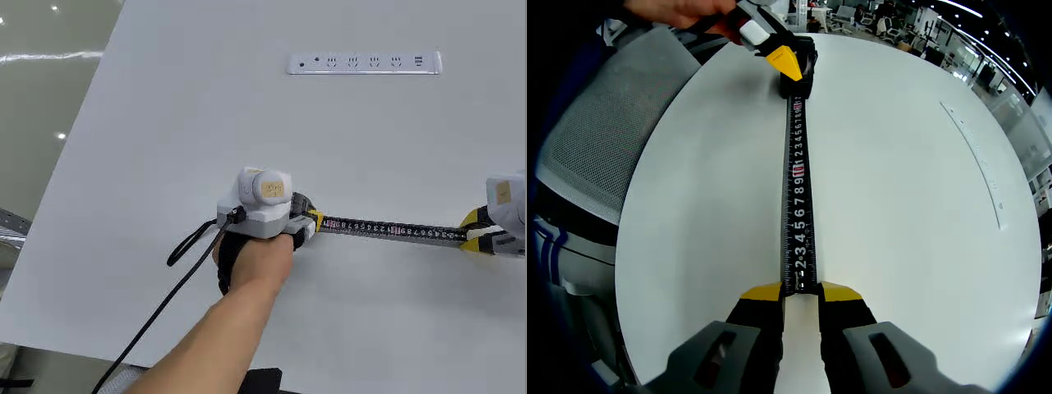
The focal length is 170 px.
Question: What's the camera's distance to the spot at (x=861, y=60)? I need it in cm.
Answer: Around 29.4 centimetres

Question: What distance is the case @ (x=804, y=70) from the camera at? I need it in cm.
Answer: Around 17.2 centimetres

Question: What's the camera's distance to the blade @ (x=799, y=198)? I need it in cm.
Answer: Around 13.8 centimetres

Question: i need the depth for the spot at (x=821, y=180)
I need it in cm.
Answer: Around 16.2 centimetres

